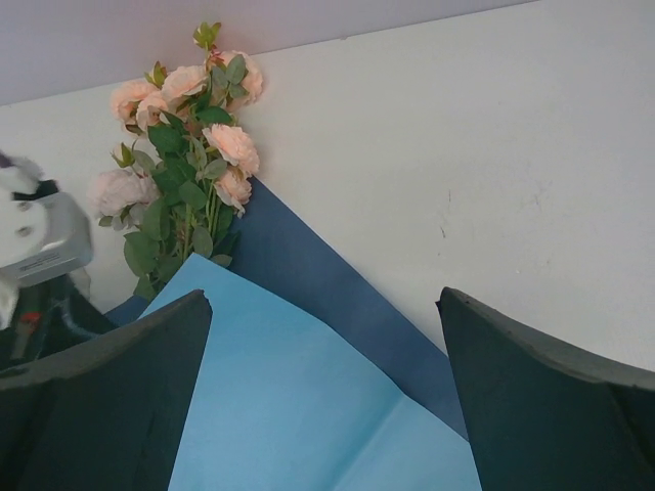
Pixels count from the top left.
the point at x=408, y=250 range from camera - 43.1 centimeters
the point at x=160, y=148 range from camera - 48.8 centimeters
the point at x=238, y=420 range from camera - 42.4 centimeters
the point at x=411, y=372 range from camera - 39.4 centimeters
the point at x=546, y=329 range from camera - 37.5 centimeters
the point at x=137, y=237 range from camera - 47.2 centimeters
